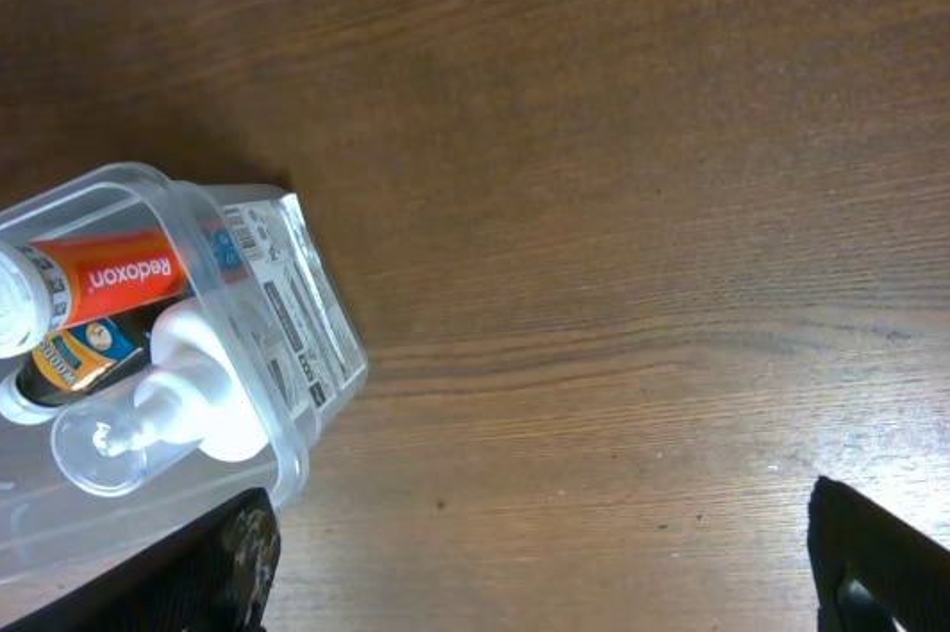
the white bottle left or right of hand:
left
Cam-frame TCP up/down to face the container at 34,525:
down
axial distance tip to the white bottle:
8 cm
